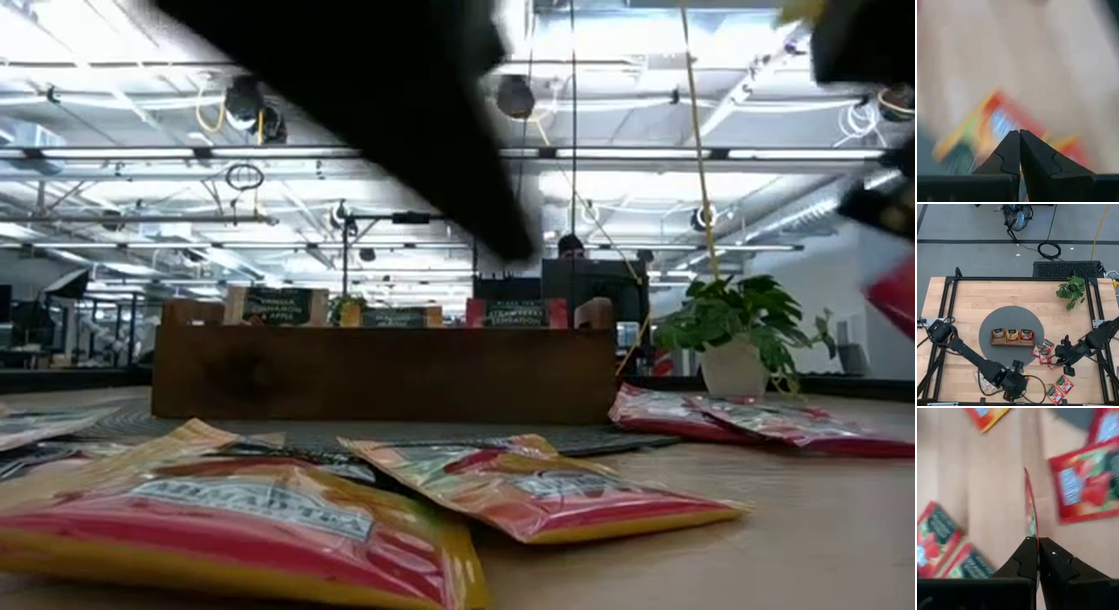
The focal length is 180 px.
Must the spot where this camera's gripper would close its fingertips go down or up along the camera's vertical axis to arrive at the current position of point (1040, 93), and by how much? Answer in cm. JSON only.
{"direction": "up", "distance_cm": 2.7}

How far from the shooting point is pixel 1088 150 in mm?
152

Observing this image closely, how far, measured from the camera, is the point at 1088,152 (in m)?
0.15

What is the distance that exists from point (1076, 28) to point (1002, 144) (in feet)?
0.47

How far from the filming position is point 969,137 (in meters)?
0.16

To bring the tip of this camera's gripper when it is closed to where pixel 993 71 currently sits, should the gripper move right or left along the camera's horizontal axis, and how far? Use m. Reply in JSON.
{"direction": "left", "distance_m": 0.024}

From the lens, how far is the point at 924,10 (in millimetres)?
196

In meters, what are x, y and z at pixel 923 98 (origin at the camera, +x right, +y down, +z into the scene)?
(-0.094, -0.003, 0.173)

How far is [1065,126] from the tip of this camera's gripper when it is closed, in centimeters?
6.3

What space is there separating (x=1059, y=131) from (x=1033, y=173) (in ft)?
0.28

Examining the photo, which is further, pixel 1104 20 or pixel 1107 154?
pixel 1104 20

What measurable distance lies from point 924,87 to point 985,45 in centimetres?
7.5

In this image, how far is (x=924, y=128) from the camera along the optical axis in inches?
6.52

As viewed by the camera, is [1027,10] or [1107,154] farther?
[1027,10]

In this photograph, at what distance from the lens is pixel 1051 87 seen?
0.543 feet

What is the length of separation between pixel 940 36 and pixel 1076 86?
0.15 m

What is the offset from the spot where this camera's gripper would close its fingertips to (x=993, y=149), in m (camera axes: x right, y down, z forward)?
(-0.021, 0.022, 0.047)

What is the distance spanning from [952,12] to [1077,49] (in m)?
0.14

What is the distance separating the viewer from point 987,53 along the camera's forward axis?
17.8 centimetres

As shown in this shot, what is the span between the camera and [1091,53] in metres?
0.17

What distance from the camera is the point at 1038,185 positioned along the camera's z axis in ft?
0.23

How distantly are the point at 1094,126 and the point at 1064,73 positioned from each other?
0.171 feet

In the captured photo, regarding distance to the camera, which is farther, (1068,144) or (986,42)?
(986,42)

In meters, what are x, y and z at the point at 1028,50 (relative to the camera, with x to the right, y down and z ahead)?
(0.009, -0.048, 0.175)

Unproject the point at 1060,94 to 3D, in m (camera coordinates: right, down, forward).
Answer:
(0.037, -0.006, 0.164)
